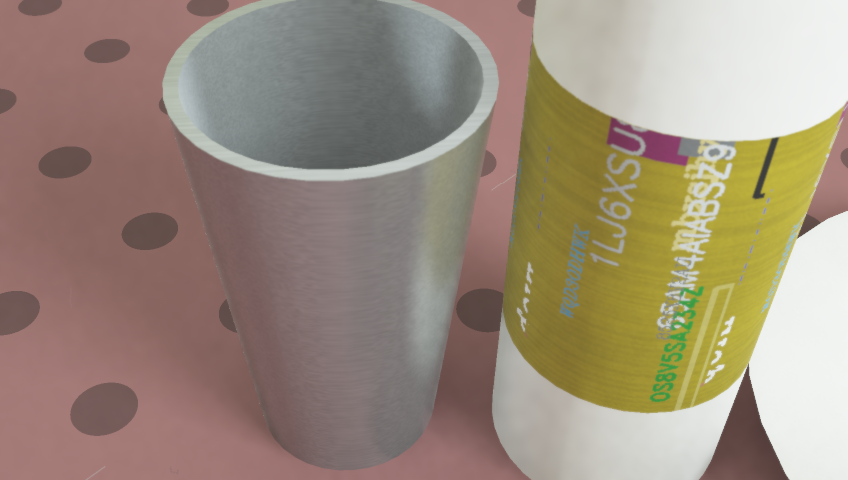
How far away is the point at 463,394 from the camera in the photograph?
0.884 ft

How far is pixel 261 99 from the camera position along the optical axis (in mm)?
226

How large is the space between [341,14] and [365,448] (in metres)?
0.105

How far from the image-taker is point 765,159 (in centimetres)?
16.9

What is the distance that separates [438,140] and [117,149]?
16.0 centimetres

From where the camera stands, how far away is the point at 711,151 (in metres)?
0.167

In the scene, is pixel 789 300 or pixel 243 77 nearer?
pixel 243 77

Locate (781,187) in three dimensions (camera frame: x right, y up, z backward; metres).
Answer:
(0.064, 0.009, -0.176)

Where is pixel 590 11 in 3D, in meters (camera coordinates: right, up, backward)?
(0.027, 0.037, -0.162)

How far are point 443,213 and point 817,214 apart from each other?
0.605ft

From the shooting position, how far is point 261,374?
0.231 m

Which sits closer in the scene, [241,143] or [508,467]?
[241,143]

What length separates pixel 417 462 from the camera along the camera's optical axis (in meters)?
0.253

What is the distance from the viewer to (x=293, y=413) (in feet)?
0.772

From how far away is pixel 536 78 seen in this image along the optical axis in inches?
7.29

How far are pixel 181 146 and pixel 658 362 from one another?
105 millimetres

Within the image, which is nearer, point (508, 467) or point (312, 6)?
point (312, 6)
